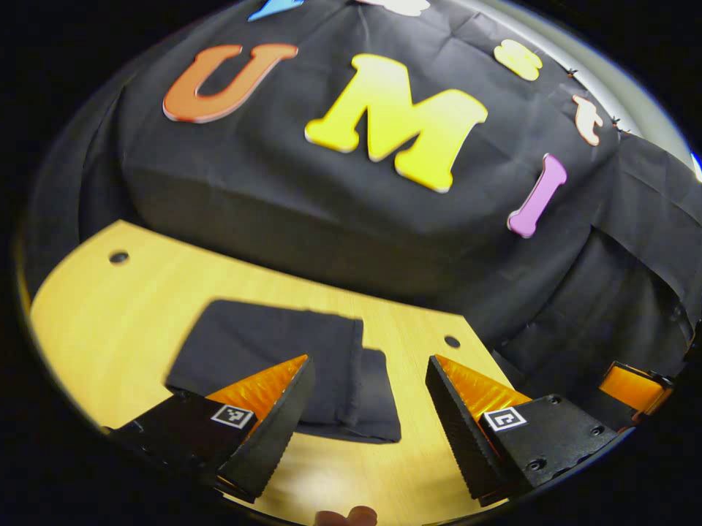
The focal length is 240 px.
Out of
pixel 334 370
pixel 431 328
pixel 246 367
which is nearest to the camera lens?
pixel 246 367

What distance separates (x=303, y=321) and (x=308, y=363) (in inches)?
11.65

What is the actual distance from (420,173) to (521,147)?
302mm

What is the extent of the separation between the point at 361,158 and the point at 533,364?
3.102 feet

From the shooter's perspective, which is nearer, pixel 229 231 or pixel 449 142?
pixel 449 142

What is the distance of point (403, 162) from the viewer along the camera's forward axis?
42.8 centimetres

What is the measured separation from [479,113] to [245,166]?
0.52 m

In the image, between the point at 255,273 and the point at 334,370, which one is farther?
the point at 255,273

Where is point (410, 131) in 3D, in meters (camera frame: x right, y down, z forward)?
(0.112, -0.304, 0.394)

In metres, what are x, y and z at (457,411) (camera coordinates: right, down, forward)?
(0.043, 0.073, 0.073)

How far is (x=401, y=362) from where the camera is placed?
0.41 metres

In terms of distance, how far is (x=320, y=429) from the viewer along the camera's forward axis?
23.2cm

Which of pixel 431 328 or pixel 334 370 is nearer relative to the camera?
pixel 334 370

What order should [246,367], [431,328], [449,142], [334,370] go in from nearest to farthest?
1. [246,367]
2. [334,370]
3. [449,142]
4. [431,328]

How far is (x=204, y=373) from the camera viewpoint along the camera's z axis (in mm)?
238

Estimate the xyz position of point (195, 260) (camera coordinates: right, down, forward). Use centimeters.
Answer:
(-36.0, -0.9, 45.4)

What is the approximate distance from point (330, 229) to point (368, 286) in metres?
0.19

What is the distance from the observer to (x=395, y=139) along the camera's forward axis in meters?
0.40

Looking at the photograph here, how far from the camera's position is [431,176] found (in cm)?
44.4

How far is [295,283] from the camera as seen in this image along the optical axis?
1.777ft

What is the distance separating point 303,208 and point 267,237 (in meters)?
0.11

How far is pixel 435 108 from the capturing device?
365 mm

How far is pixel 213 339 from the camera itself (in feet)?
0.97
